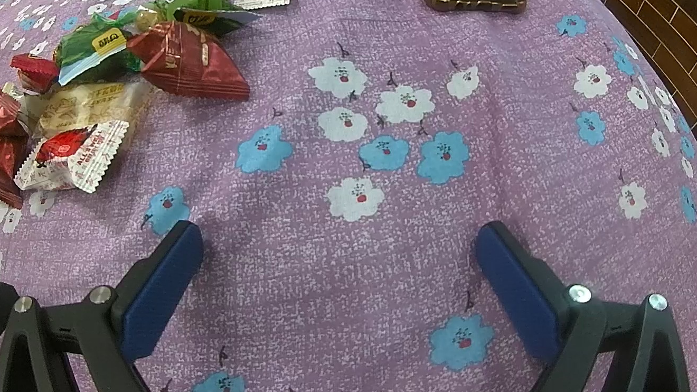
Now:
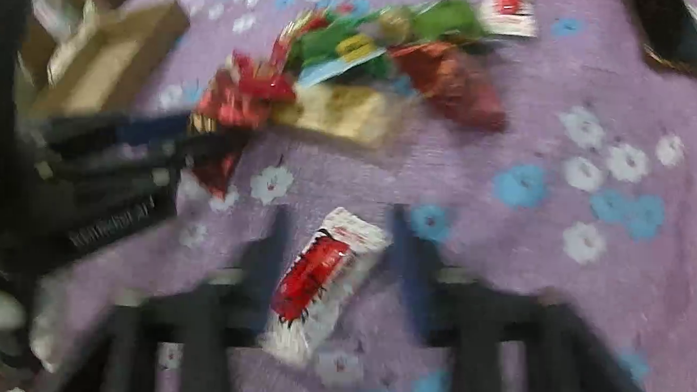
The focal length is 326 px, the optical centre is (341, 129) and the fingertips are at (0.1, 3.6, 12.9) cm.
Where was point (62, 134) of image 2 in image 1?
out of view
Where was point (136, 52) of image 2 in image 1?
out of view
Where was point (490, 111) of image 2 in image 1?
[224, 80]
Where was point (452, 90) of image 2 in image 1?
[167, 62]
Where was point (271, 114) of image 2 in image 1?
[37, 120]
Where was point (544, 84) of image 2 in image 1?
[296, 44]
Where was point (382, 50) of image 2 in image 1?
[126, 42]
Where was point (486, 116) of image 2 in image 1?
[217, 85]
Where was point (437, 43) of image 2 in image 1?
[168, 24]
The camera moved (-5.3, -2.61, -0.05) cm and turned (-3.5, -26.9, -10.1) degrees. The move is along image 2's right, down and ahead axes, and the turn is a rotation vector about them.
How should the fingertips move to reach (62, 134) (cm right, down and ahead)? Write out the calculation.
Match in image 1: out of view, so can't triangulate
Estimated depth ≈ 12.1 cm
Right of the camera ≈ -14.3 cm
Down from the camera ≈ 0.3 cm
From the fingertips = (right, down, depth) - fingertips = (-14.3, 0.3, 12.1) - (0.1, 3.6, 12.9) = (-14.4, -3.3, -0.8) cm
Would the fingertips close on that exact spot? no
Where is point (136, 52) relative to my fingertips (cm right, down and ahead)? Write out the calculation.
Match in image 1: out of view, so can't triangulate
Estimated depth ≈ 25.8 cm
Right of the camera ≈ -19.4 cm
Down from the camera ≈ -7.3 cm
From the fingertips = (right, down, depth) - fingertips = (-19.4, -7.3, 25.8) - (0.1, 3.6, 12.9) = (-19.5, -10.9, 12.9) cm
Would the fingertips close on that exact spot? no
